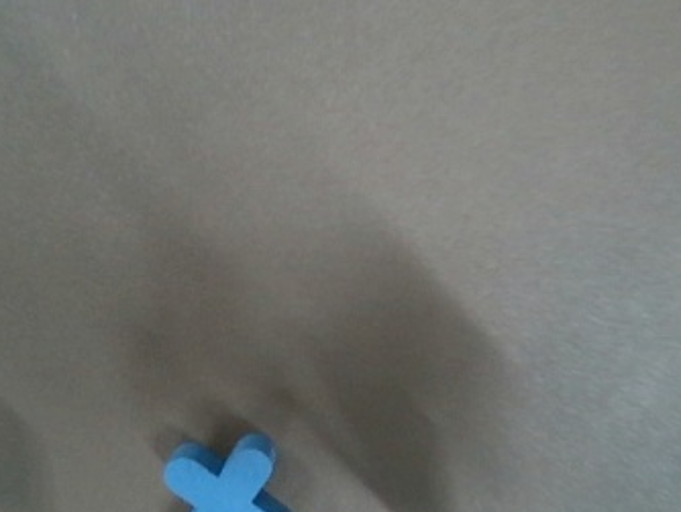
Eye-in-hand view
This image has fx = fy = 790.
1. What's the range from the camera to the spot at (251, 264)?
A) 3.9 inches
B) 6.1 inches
B)
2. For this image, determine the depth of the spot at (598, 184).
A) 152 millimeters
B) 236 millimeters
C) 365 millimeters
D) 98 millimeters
A)
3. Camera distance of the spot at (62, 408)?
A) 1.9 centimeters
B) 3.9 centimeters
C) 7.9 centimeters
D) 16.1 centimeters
D)
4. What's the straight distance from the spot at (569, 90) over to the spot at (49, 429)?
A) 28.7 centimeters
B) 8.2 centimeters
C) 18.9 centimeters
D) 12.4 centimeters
D)
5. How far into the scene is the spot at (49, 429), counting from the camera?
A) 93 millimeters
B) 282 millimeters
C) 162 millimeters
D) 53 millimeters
C)
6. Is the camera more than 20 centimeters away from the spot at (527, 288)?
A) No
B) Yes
A)
